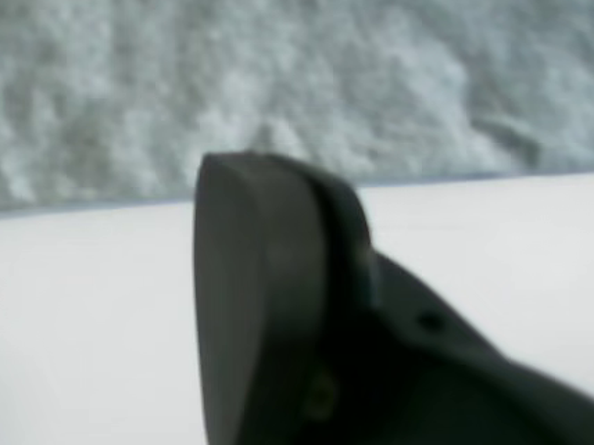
[request] What's farther from the viewpoint: the surface at (500, 79) or the surface at (268, 365)?
[reply] surface at (500, 79)
[request] depth of the surface at (526, 22)
(in millimetres)
[reply] 215
[request] How much distance separates the camera from the surface at (562, 111) (millimetres)?
[reply] 210
[request] How far does the surface at (156, 381) lie from the point of view of this shot (millimetres)?
[reply] 177
[request] Say the depth of the surface at (145, 329). (in millimetres)
[reply] 180
